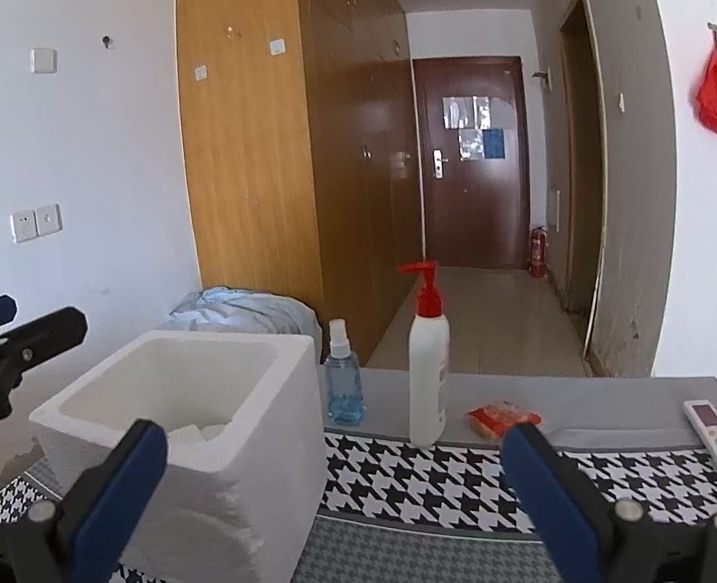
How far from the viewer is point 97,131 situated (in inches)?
43.44

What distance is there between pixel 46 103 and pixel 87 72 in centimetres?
20.7

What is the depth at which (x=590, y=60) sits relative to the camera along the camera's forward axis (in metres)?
1.982

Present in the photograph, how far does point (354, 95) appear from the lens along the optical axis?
1862 mm

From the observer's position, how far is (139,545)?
0.229m

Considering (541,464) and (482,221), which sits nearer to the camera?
(541,464)

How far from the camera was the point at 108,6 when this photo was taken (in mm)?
1003

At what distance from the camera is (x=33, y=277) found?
0.924m

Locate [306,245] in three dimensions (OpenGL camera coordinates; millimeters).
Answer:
(-195, 177, -1531)

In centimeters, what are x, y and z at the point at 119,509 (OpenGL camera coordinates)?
(-5.3, -4.9, -7.0)

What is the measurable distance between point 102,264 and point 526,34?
383.0 centimetres

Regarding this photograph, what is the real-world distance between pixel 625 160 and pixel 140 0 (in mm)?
2110

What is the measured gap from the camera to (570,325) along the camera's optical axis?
2440 mm

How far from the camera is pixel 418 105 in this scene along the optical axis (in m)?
3.529

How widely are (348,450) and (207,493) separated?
0.852 ft

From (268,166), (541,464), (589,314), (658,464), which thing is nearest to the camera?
(541,464)

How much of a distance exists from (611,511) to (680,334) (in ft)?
4.872

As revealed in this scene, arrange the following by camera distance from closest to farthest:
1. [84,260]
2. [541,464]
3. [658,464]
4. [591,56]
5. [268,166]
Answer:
[541,464], [658,464], [84,260], [268,166], [591,56]

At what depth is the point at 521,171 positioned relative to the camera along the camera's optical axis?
11.314 ft

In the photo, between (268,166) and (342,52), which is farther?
(342,52)

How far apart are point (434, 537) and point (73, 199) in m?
1.336

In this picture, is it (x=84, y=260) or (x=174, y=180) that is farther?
(x=174, y=180)

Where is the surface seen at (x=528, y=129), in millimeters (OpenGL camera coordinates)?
(1581, 1491, -3305)
